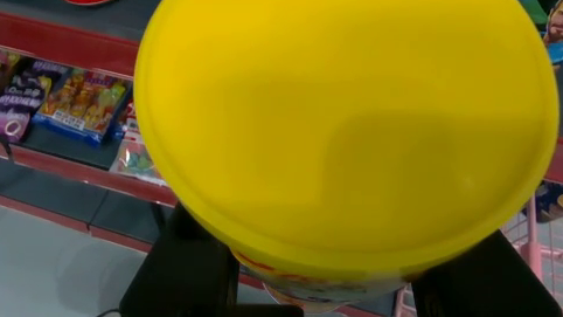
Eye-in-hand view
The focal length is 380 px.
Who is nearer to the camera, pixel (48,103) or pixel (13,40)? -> Pixel (13,40).
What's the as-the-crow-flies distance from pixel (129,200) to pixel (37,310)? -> Around 40.2 cm.
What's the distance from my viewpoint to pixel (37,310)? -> Around 114.7 cm.
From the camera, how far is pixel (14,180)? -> Around 119.9 cm.
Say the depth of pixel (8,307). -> Around 115.7 cm.
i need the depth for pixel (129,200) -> Around 116.0 cm.
